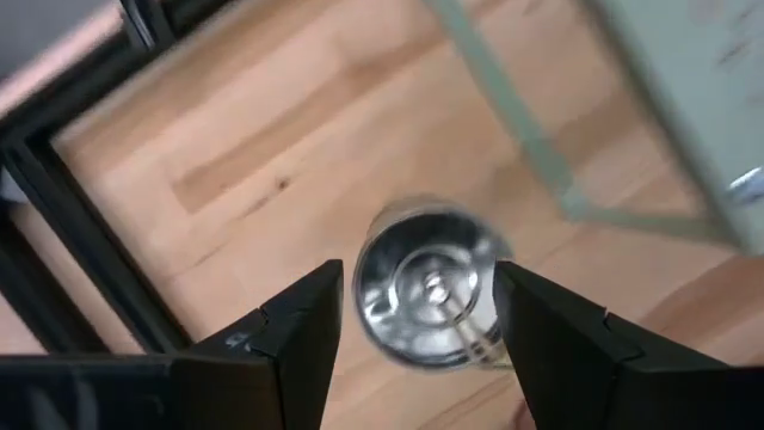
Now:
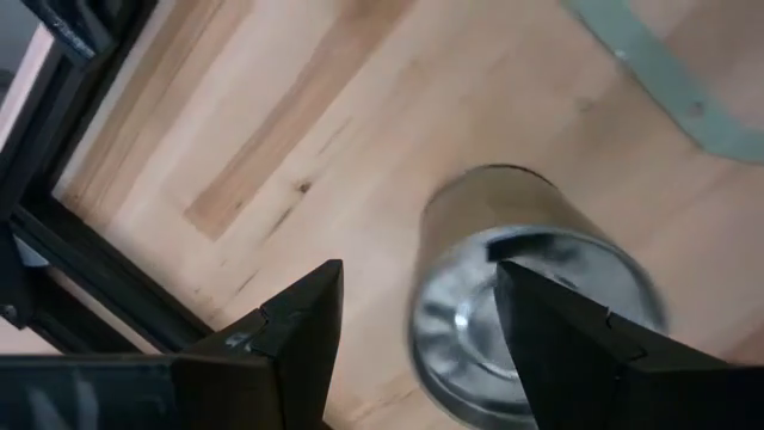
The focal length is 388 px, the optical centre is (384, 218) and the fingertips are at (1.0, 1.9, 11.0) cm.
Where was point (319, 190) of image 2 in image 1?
[294, 188]
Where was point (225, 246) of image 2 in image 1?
[199, 220]
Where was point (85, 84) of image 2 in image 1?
[131, 63]
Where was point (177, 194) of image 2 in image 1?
[171, 167]
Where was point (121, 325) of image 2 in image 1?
[73, 274]
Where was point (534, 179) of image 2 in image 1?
[455, 207]
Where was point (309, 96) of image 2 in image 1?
[306, 116]
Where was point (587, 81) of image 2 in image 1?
[497, 154]
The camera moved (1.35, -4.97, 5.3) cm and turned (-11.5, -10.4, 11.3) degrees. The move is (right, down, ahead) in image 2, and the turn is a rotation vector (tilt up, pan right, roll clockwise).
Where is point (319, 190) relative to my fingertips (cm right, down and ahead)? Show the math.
In image 1: (294, 188)
Lens distortion: small
Without the rotation = (294, 188) rotated by (11.5, 10.4, -11.3) degrees = (352, 121)
Disparity in y = 121 - 190 = -69 px
Pixels from centre = 121 - 218 = -97 px
Depth = (focal length × move down - pixels from centre × move ahead) / disparity = (388 × (-4.97) - (-97) × 5.3) / (-69) = (-1928.36 - (-514.1)) / (-69) = -1414.26 / (-69) = 20.5 cm
Right of the camera = (x - centre x) × depth / focal length = (319 - 384) × 20.5 / 388 = -3.4 cm
Down from the camera = (y - centre y) × depth / focal length = (190 - 218) × 20.5 / 388 = -1.5 cm
Offset = (right, down, depth) - fingertips = (-3.4, -1.5, 20.5) - (1.0, 1.9, 11.0) = (-4.4, -3.4, 9.5) cm
Between the fingers? no
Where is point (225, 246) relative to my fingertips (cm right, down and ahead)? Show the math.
In image 1: (199, 220)
Lens distortion: small
Without the rotation = (199, 220) rotated by (11.5, 10.4, -11.3) degrees = (274, 172)
Disparity in y = 172 - 246 = -74 px
Pixels from centre = 172 - 218 = -46 px
Depth = (focal length × move down - pixels from centre × move ahead) / disparity = (388 × (-4.97) - (-46) × 5.3) / (-74) = (-1928.36 - (-243.8)) / (-74) = -1684.56 / (-74) = 22.8 cm
Right of the camera ≈ -9.5 cm
Down from the camera ≈ 1.7 cm
Offset = (right, down, depth) - fingertips = (-9.5, 1.7, 22.8) - (1.0, 1.9, 11.0) = (-10.5, -0.2, 11.8) cm
Between the fingers? no
